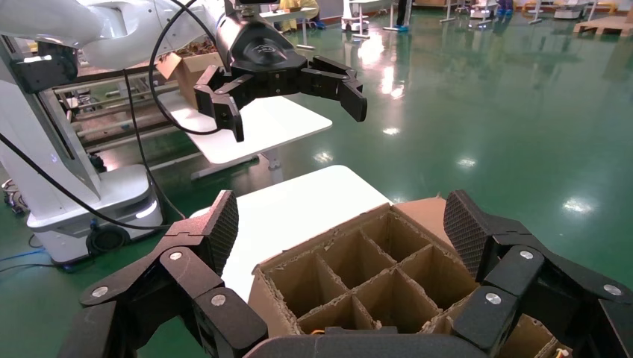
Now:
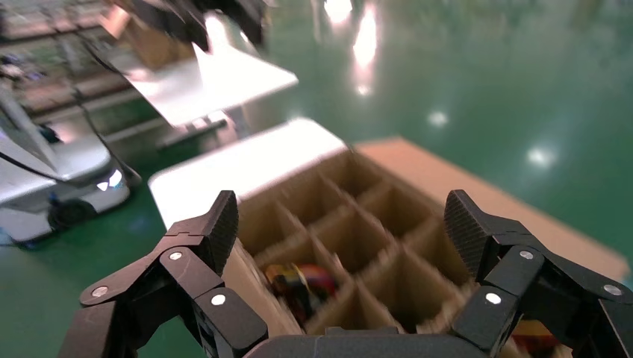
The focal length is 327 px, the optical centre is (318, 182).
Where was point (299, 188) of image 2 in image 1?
[338, 241]
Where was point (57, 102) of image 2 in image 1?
[107, 133]
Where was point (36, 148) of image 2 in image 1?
[85, 176]
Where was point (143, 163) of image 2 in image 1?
[178, 194]
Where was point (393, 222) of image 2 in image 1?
[430, 281]
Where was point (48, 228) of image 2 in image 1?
[86, 252]
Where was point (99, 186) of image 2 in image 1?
[136, 214]
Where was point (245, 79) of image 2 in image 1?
[281, 120]
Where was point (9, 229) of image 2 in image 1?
[51, 250]
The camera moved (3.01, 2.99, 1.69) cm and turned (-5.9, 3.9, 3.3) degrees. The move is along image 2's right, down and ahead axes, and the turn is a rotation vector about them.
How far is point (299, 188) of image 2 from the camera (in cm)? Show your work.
Match in image 1: (338, 241)
Lens distortion: small
Corrected for the turn = (338, 241) rotated by (5.9, -3.9, -3.3) degrees = (318, 206)
Disparity in x = 318 - 299 = 19 px
Pixels from centre = 318 - 318 = 0 px
Depth = (focal length * move right - pixels from centre * move ahead) / disparity = (327 * 3.01 - 0 * 1.69) / 19 = (984.27 - 0) / 19 = 984.27 / 19 = 51.8 cm
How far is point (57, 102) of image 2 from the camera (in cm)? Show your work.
Match in image 1: (107, 133)
Lens distortion: small
Corrected for the turn = (107, 133) rotated by (5.9, -3.9, -3.3) degrees = (66, 108)
Disparity in x = 66 - 57 = 9 px, too small to triangulate
Depth ~ 138.9 cm
